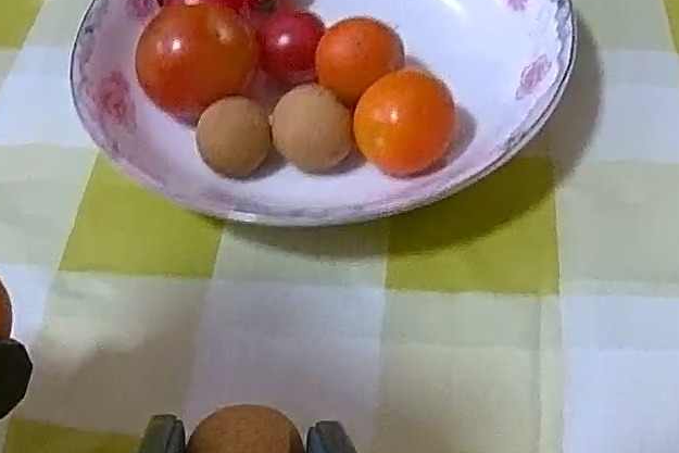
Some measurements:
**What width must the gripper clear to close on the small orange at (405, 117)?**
1.4 inches

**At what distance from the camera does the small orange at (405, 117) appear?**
9.8 inches

